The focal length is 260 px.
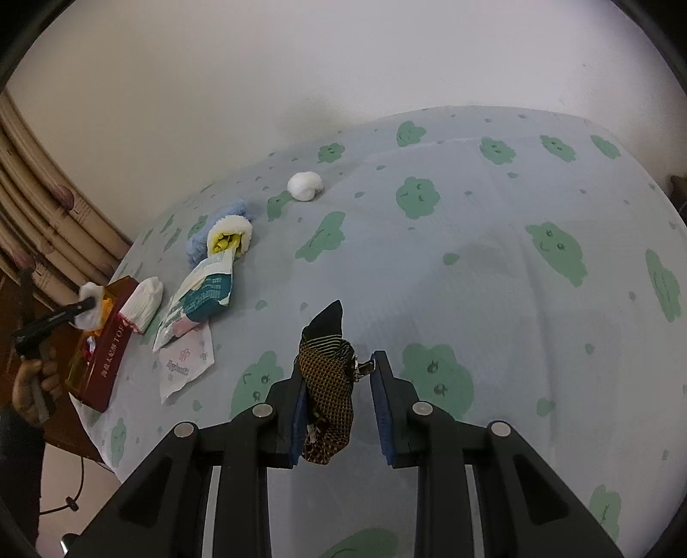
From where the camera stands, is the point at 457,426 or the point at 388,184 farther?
the point at 388,184

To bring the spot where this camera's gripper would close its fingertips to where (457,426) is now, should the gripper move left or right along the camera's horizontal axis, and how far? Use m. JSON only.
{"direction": "right", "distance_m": 0.035}

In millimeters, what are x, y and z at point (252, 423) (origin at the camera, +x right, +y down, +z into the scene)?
(-27, 40, 69)

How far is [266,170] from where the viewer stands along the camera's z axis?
43.7cm

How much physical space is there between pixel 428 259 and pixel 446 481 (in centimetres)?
17.0

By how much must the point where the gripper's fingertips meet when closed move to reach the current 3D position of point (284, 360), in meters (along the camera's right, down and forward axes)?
(-0.044, 0.016, 0.065)

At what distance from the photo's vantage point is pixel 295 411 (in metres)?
0.075

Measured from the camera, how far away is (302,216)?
0.976 feet

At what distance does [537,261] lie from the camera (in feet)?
0.513

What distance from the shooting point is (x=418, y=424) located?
0.238 feet

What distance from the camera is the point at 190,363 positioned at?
0.216m

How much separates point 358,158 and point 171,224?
0.482 metres

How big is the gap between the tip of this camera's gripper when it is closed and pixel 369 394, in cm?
4.2

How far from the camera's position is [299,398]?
82mm

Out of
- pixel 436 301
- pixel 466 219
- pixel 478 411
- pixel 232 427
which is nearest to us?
pixel 232 427

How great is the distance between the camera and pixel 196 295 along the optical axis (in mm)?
232

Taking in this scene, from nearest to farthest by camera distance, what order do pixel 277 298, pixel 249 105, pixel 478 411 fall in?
pixel 478 411 → pixel 277 298 → pixel 249 105

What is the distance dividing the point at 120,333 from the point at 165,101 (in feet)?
1.536

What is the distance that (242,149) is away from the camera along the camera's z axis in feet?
1.536

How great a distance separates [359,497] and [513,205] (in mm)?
256

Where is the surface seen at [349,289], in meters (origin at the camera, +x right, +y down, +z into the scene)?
(0.006, -0.002, 0.210)

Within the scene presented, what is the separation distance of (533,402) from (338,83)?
476mm

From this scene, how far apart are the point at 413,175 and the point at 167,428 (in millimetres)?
373

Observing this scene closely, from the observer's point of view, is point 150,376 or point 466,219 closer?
point 466,219

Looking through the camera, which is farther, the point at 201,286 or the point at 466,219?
the point at 201,286

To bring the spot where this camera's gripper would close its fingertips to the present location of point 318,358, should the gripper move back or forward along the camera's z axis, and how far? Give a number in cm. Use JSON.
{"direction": "back", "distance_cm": 3.1}

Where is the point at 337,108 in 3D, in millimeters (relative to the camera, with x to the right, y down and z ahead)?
(-7, -314, 378)
